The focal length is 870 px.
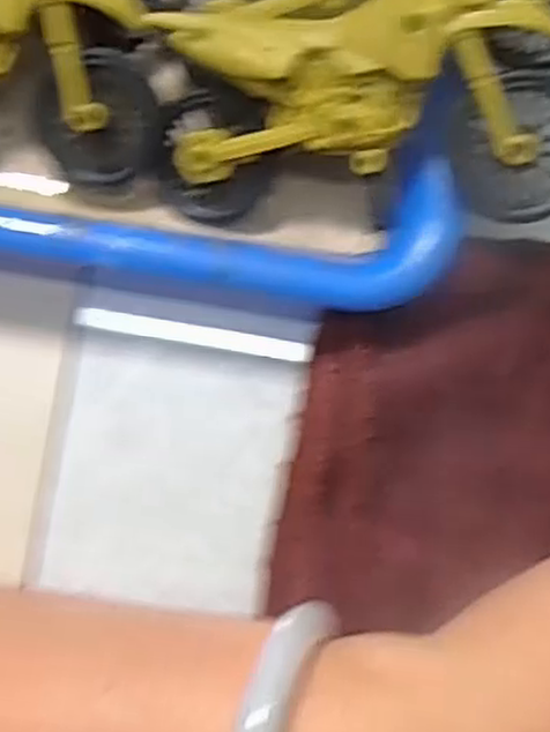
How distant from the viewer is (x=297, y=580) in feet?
0.80

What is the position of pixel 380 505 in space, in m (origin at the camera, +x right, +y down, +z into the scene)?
(0.029, 0.038, 0.244)

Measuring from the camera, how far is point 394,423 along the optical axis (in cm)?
24.2

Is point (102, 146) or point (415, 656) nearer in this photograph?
point (415, 656)

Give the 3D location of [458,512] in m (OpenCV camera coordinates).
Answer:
(0.050, 0.040, 0.245)

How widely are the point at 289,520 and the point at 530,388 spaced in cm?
7.6

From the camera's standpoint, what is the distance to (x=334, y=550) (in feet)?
0.80

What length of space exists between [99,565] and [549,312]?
146 mm

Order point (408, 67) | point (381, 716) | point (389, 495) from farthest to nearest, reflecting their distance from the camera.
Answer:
point (389, 495) > point (408, 67) > point (381, 716)

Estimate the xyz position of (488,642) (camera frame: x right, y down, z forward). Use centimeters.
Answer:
(4.8, 6.2, 20.4)

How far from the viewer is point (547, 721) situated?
0.19m

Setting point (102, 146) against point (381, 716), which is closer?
point (381, 716)

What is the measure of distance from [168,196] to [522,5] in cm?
10.7

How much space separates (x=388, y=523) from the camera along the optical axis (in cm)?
24.4

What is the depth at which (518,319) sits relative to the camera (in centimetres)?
24.4

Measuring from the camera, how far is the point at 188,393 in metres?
0.25

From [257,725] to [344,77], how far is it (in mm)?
156

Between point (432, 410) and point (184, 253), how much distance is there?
0.08 metres

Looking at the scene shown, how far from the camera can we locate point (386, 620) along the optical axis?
244 millimetres

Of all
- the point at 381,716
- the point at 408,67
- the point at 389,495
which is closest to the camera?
the point at 381,716

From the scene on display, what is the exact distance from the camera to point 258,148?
23.7 centimetres

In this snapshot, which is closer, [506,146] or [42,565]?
[506,146]

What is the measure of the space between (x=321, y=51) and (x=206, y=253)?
6.1 cm
